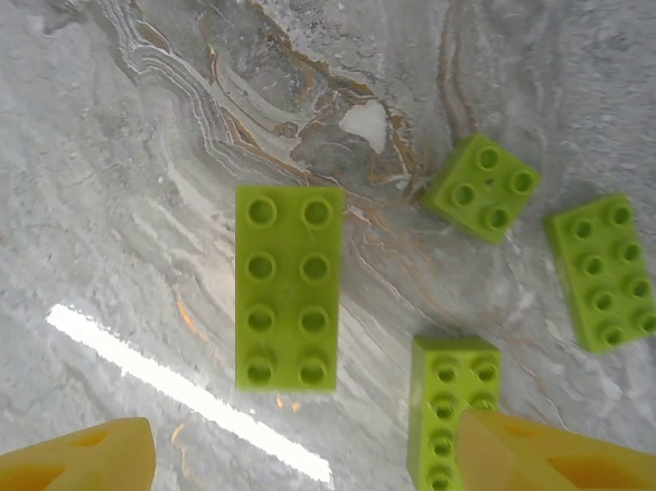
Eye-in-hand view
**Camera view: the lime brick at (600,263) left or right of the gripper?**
right

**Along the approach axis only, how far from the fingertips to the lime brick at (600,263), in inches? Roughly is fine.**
about 4 in

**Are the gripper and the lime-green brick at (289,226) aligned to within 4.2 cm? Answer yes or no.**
yes

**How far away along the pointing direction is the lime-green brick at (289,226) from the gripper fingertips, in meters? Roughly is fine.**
about 0.05 m

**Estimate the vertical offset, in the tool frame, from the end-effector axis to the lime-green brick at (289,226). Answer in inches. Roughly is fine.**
1 in up

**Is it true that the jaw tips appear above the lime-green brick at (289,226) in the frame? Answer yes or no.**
no

